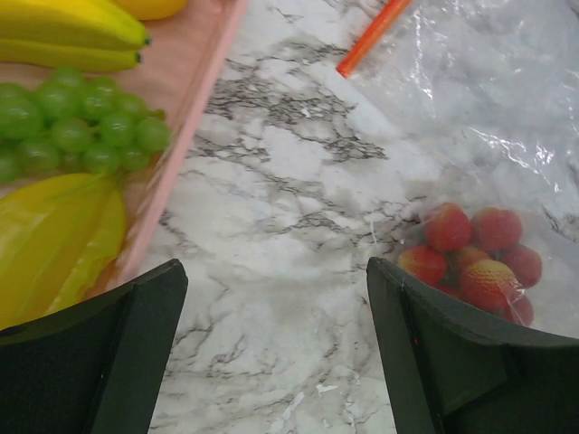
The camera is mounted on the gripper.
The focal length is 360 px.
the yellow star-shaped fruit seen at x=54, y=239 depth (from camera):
0.161 m
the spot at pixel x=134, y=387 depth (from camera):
0.100 m
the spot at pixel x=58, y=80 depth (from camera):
0.181 m
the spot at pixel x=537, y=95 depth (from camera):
0.477 m
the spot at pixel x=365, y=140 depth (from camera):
0.325 m
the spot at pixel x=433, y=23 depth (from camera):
0.396 m
